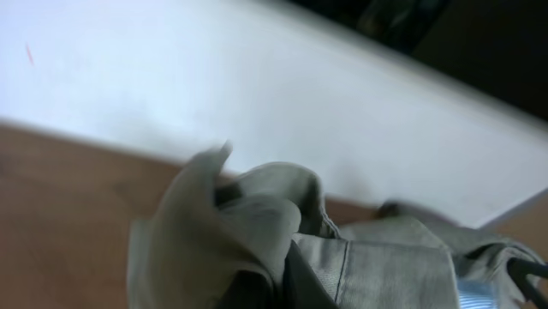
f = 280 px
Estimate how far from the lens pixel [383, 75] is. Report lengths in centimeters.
51.3 cm
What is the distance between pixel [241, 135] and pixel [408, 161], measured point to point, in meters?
0.416 m
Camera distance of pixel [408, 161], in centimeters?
68.7 cm
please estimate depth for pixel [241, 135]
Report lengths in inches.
23.3 in
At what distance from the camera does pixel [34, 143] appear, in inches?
20.3 in
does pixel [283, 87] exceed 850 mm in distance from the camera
no
